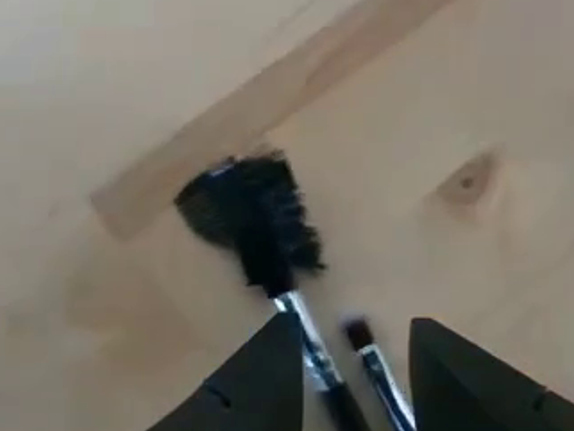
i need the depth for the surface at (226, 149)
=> about 121 mm
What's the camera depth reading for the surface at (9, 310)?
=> about 110 mm
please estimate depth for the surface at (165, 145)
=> about 120 mm
